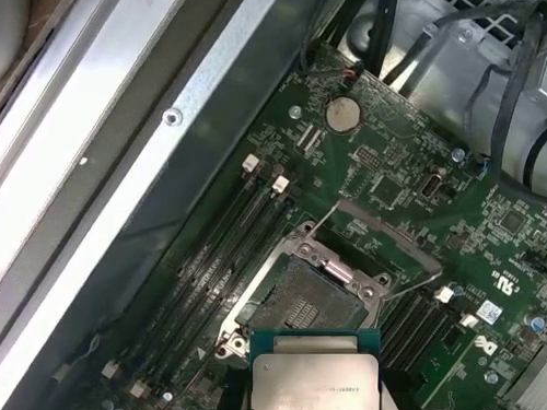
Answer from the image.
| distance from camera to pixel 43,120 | 29.7 cm. |
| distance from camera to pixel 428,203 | 26.4 cm. |
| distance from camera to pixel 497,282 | 26.4 cm. |
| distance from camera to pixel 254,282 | 26.8 cm. |
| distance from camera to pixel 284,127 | 26.5 cm. |
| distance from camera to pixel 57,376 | 22.7 cm. |
